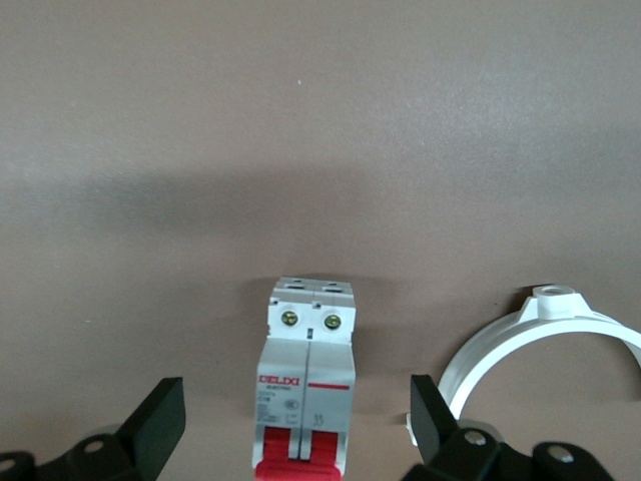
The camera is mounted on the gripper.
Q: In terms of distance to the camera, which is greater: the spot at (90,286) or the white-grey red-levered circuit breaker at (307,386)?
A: The spot at (90,286)
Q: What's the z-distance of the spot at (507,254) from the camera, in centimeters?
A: About 19.6 centimetres
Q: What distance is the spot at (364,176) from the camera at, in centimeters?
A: About 19.0 centimetres
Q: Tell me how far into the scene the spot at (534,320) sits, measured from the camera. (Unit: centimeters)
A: About 18.9 centimetres
